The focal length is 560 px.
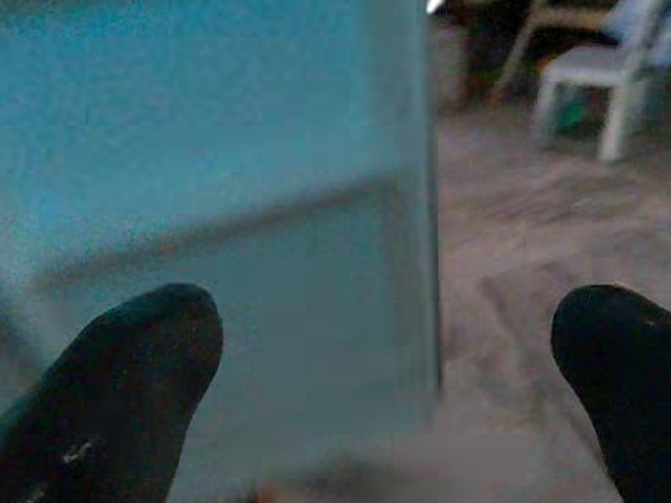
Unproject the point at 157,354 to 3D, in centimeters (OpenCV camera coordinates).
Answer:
(-2.5, 1.5, 8.0)

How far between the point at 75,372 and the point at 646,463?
0.251 feet

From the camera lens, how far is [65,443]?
6.1 cm

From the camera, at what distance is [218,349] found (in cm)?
10.5

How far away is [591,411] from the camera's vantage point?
3.61 inches

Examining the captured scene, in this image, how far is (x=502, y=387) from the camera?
3.526 feet

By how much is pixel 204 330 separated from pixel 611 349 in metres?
0.067

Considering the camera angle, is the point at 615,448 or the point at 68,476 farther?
the point at 615,448

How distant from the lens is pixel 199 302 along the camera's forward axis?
9.6cm

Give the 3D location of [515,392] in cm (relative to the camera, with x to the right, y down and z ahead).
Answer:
(34.9, 27.2, 106.1)

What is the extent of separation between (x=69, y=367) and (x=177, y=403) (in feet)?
0.062

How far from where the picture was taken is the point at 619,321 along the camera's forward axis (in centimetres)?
8.7

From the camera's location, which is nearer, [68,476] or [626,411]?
[68,476]

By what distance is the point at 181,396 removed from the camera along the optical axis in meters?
0.087

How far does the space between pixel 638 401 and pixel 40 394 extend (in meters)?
0.080

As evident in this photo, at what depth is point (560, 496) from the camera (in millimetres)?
884

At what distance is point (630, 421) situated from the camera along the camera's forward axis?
79mm

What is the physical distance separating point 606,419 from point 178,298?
2.80 inches

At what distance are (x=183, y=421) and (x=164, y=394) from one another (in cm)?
1.2

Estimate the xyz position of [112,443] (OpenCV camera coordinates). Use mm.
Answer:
(-26, 22, 65)

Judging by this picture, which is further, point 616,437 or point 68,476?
point 616,437
